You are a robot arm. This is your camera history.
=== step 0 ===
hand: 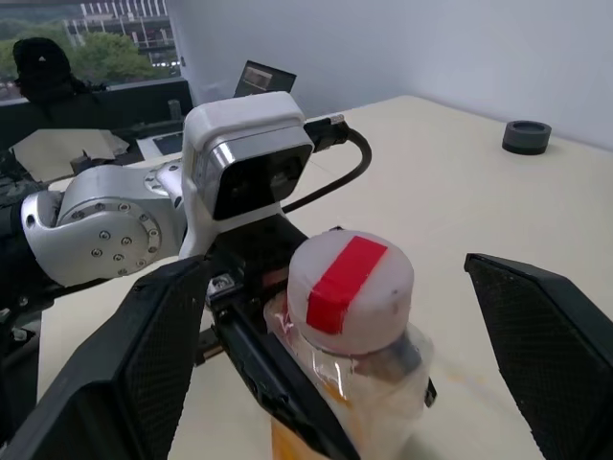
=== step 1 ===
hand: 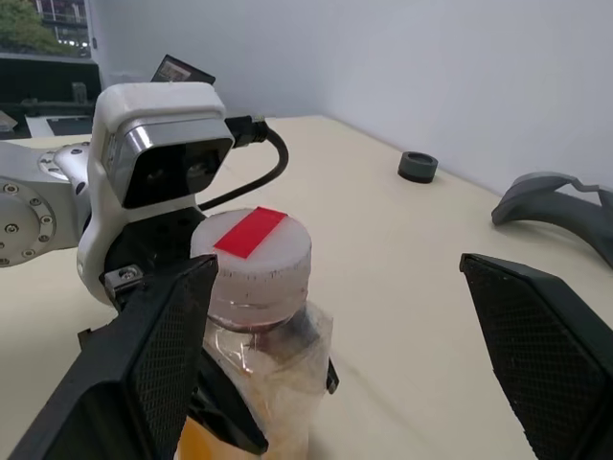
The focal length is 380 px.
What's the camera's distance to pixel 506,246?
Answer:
512 millimeters
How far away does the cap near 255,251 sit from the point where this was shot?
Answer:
124 millimeters
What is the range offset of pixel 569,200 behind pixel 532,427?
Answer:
441 millimeters
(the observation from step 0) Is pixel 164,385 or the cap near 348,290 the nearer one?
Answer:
pixel 164,385
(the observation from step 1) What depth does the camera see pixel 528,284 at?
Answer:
75 millimeters
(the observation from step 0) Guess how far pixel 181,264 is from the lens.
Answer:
91 millimeters
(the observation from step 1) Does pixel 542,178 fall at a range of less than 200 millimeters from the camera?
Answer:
no
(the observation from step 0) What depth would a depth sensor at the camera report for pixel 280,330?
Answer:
144 millimeters
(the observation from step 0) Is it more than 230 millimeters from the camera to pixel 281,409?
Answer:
no
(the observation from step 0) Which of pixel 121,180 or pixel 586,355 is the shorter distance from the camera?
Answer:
pixel 586,355
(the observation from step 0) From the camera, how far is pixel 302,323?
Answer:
124 millimeters
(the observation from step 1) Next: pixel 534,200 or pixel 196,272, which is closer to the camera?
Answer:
pixel 196,272
